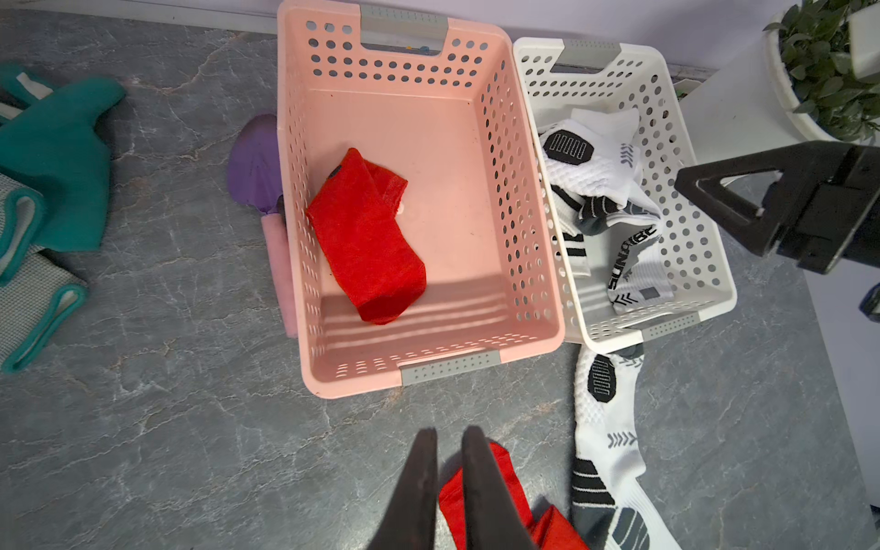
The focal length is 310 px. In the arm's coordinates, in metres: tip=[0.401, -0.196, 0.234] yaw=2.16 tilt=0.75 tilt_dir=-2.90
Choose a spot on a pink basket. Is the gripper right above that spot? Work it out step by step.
Pink basket: pixel (432, 115)
Where the gripper would land: (388, 391)
Offset right in the image ≈ 0.050 m
Offset up in the image ≈ 0.273 m
Image right, in the arm's axes = (cos(yaw), sin(yaw)) = (cos(2.16), sin(2.16)) = (-0.556, 0.831)
Image up, in the arm's axes = (-sin(yaw), cos(yaw)) = (-0.831, -0.556)
Move = offset right × image right + offset up × image up = 0.050 × (-0.556, 0.831) + 0.273 × (-0.831, -0.556) = (-0.255, -0.110) m
Goal = tip + move = (0.401, -0.196) + (-0.255, -0.110) = (0.146, -0.306) m
Distance to move = √((-0.255)² + (-0.110)²) = 0.278 m
Lined up (within 0.02 m)? 0.278 ≥ 0.02, so no
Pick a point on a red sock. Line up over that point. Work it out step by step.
Red sock: pixel (377, 268)
Where the gripper would land: (388, 391)
Offset right in the image ≈ -0.006 m
Offset up in the image ≈ 0.095 m
Image right, in the arm's axes = (cos(yaw), sin(yaw)) = (cos(2.16), sin(2.16)) = (-0.556, 0.831)
Image up, in the arm's axes = (-sin(yaw), cos(yaw)) = (-0.831, -0.556)
Move = offset right × image right + offset up × image up = -0.006 × (-0.556, 0.831) + 0.095 × (-0.831, -0.556) = (-0.076, -0.058) m
Goal = tip + move = (0.401, -0.196) + (-0.076, -0.058) = (0.325, -0.254) m
Distance to move = √((-0.076)² + (-0.058)²) = 0.096 m
Lined up to begin with (within 0.02 m)? 0.096 ≥ 0.02, so no
